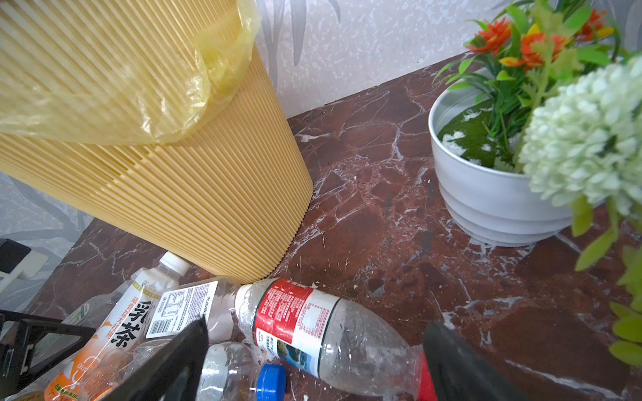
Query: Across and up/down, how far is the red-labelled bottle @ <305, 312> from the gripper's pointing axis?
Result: Left 0.4cm, down 7.5cm.
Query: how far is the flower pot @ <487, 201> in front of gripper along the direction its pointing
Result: About 8.5cm.
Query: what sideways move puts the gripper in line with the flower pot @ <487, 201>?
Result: Right 13.0cm.
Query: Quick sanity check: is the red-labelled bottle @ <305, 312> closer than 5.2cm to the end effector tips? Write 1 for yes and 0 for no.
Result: 0
